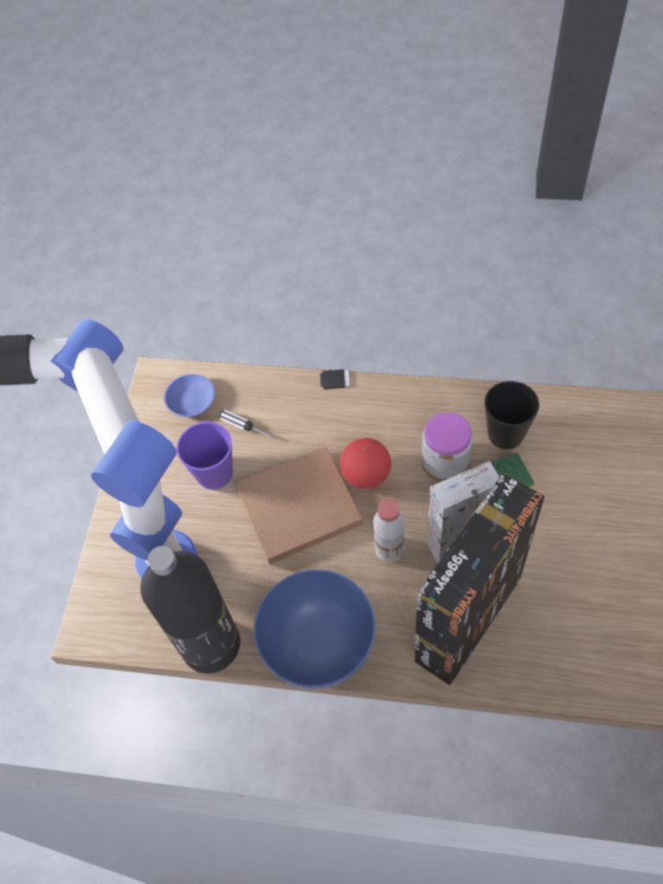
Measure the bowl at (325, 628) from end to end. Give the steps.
Physical size ≈ 16.8 cm
Opposite edges: (254, 628), (375, 628)
Size in pixels = 375 - 254 = 121 px
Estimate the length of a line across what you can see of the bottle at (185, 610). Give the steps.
Physical size ≈ 8.5 cm
Opposite edges: (158, 624), (220, 593)
Size in pixels = sqrt((220 - 158)^2 + (624 - 593)^2) = 69 px
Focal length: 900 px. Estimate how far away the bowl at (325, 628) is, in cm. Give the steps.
Depth = focal length * physical size / size in pixels = 900 * 16.8 / 121 = 125.0 cm
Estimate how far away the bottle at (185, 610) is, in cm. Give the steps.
Depth = focal length * physical size / size in pixels = 900 * 8.5 / 69 = 110.9 cm
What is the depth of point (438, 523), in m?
1.23
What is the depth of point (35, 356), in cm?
120.3
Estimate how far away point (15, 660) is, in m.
2.18
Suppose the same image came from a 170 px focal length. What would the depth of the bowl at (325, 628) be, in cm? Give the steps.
Depth = focal length * physical size / size in pixels = 170 * 16.8 / 121 = 23.6 cm
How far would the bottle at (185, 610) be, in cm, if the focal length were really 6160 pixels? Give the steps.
Depth = focal length * physical size / size in pixels = 6160 * 8.5 / 69 = 758.8 cm
